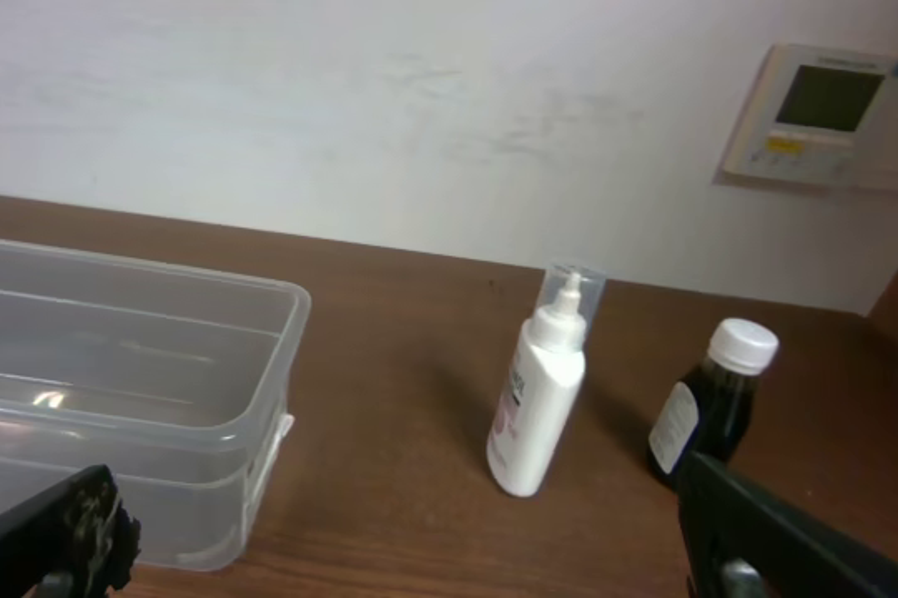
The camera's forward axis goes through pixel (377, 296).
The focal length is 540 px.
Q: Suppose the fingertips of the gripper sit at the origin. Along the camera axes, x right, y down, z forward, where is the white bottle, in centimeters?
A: (8.8, 0.5, 18.7)
